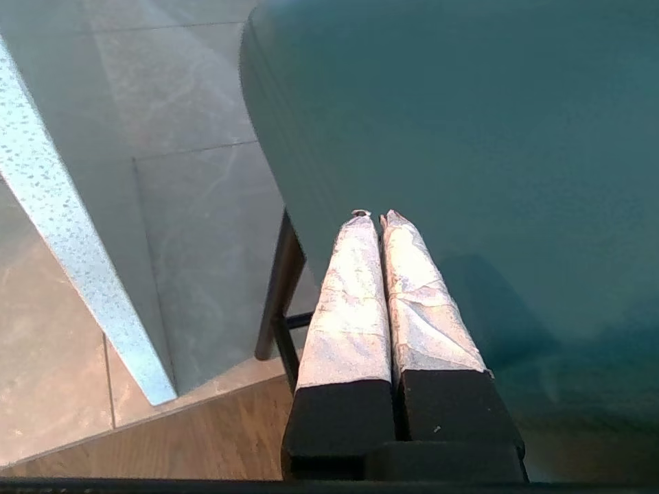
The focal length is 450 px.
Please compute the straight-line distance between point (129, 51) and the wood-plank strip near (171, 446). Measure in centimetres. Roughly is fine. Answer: roughly 115 cm
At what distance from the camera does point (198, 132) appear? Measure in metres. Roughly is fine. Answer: roughly 1.15 m
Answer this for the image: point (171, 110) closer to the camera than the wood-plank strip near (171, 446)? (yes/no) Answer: no
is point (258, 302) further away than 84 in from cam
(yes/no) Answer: no
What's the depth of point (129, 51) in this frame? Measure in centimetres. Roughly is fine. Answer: roughly 133 cm
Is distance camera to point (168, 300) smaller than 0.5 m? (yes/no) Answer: no
